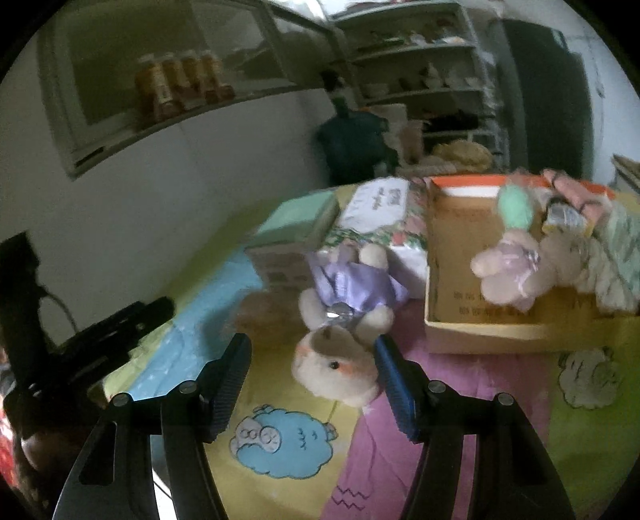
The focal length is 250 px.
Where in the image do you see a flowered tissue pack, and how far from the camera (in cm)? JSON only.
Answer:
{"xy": [380, 204], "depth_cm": 20.3}

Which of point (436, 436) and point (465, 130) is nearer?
point (436, 436)

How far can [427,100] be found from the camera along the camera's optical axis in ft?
4.790

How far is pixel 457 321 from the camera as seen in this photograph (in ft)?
0.498

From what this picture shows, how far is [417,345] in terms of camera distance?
156mm

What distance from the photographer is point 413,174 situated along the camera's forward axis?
0.853 meters

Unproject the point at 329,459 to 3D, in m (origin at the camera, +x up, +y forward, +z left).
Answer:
(-0.111, 0.116, -0.008)

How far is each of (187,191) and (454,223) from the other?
0.468 meters

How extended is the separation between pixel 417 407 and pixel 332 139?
98.9cm

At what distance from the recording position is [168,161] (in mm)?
383

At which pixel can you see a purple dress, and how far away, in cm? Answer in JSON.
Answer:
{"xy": [340, 320], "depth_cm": 14.9}

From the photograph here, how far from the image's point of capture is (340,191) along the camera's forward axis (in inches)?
16.88

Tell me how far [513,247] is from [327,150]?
36.56 inches

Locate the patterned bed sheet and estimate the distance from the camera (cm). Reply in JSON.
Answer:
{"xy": [280, 440], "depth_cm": 13.5}

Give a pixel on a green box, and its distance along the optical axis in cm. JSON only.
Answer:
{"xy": [298, 224], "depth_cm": 20.9}

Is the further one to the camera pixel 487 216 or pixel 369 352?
pixel 487 216

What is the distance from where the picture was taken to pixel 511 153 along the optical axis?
136.9 centimetres

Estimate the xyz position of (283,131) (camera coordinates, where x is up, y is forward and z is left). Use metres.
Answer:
(0.468, 0.717, 0.105)

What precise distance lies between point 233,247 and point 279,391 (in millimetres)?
290

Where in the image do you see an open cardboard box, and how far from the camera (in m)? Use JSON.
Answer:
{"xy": [480, 332], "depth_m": 0.114}

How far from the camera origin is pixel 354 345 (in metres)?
0.138

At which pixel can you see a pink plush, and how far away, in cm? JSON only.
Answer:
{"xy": [508, 272], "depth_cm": 13.4}

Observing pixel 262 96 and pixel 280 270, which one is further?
pixel 262 96
